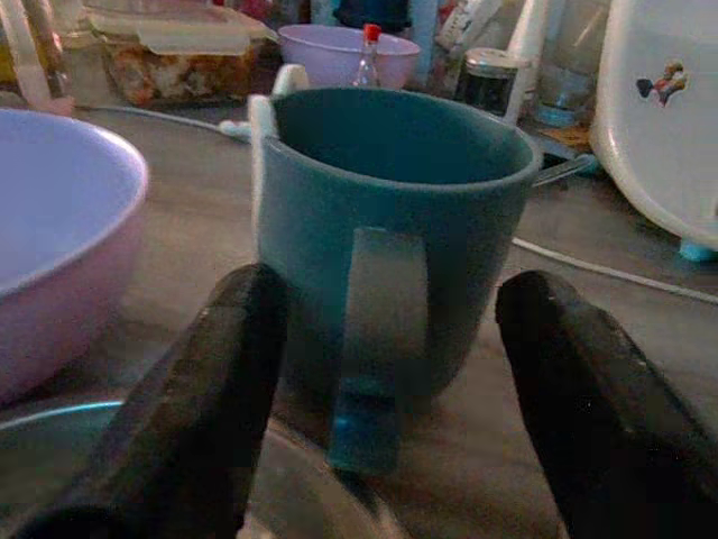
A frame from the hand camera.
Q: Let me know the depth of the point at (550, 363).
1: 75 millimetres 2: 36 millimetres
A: 1
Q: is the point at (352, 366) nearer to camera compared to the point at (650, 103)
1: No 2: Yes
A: 2
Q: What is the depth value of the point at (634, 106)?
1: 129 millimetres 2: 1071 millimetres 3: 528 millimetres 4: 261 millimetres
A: 4
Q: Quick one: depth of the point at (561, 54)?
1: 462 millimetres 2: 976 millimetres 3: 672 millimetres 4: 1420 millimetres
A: 1
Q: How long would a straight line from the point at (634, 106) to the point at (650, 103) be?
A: 8 millimetres
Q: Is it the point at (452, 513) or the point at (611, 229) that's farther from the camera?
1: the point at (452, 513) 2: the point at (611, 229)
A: 2
